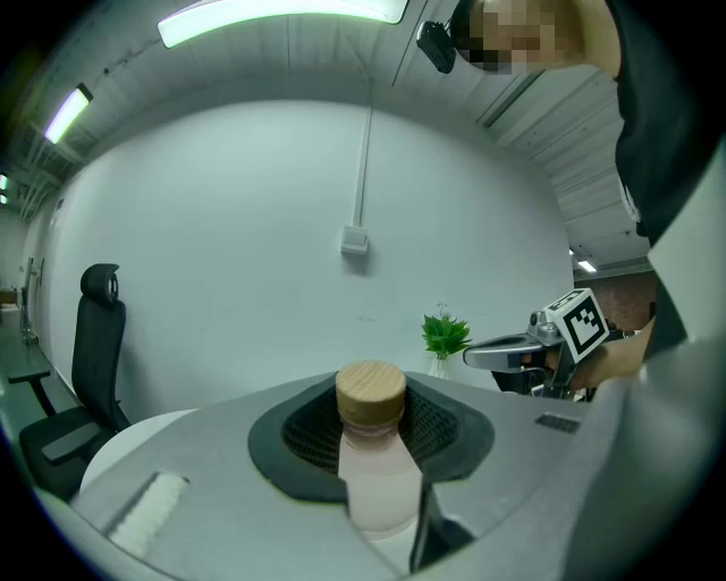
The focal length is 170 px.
Q: Locate the round wooden cap and estimate the distance from the camera (mm).
A: [371, 394], 79mm
Q: distance from the surface at [298, 253] to the surface at [499, 185]?
A: 1204mm
Q: What is the direct line distance between the surface at [334, 318] and the surface at [488, 233]?
A: 835mm
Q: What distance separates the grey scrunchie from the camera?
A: grey scrunchie not found
